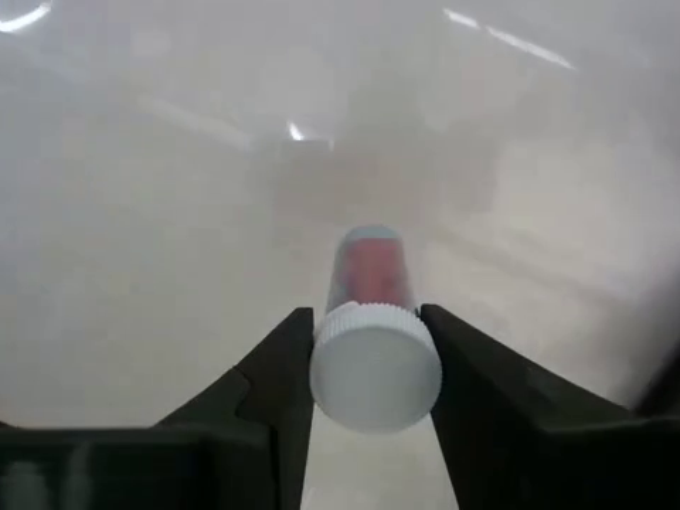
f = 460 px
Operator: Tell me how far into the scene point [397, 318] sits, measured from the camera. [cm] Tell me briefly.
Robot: Approximately 8.6 cm.
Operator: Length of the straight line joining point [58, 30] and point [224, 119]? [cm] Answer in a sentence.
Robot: It's about 9.2 cm.
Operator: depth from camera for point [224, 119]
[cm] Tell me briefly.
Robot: Looks like 21.8 cm.
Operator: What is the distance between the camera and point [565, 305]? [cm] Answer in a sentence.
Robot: It's roughly 21.7 cm from the lens.
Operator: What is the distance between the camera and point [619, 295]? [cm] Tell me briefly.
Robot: Maybe 21.1 cm.
